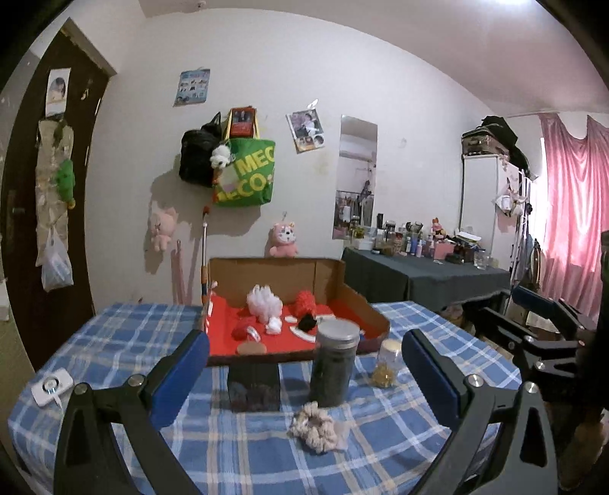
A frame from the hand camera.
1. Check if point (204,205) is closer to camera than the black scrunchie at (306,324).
no
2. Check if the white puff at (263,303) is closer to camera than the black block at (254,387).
no
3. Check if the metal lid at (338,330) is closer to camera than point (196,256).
yes
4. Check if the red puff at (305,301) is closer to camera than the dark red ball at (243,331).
no
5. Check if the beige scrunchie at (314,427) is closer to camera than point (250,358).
yes
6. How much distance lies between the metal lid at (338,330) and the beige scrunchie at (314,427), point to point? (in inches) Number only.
5.1
